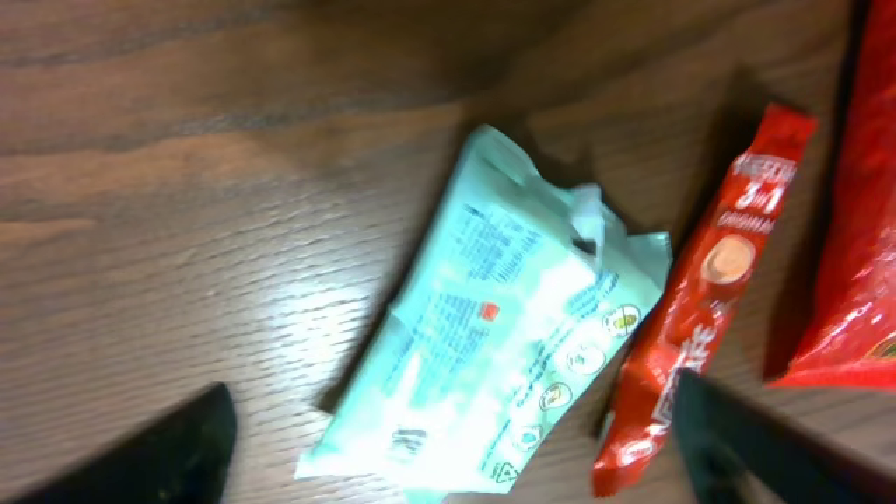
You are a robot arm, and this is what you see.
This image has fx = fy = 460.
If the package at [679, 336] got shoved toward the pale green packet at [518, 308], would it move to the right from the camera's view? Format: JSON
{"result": "no"}
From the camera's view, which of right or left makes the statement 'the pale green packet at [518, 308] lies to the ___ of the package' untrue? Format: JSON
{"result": "right"}
